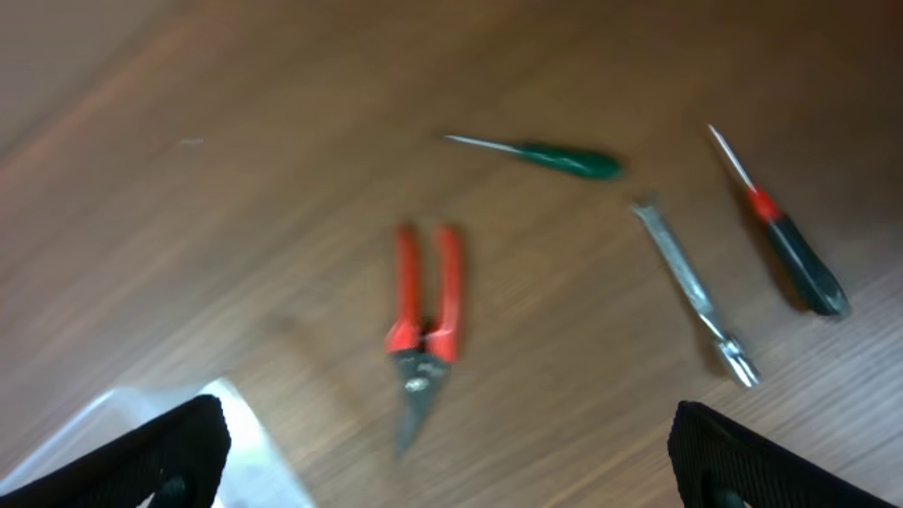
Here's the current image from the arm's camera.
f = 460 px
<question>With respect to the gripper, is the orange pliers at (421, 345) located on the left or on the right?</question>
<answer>left</answer>
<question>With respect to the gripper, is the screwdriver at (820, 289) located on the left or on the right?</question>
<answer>right</answer>
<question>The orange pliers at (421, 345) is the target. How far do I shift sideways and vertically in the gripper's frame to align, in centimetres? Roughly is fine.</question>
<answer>left 2cm / down 13cm</answer>
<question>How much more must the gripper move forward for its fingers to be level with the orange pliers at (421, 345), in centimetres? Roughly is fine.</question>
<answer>about 21cm</answer>
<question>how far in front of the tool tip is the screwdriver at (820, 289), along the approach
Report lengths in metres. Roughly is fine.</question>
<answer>about 0.19m</answer>
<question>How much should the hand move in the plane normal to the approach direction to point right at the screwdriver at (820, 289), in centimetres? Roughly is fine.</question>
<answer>right 25cm / down 8cm</answer>
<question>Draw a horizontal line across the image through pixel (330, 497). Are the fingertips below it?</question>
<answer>no</answer>
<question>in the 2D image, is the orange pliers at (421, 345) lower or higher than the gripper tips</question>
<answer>higher</answer>
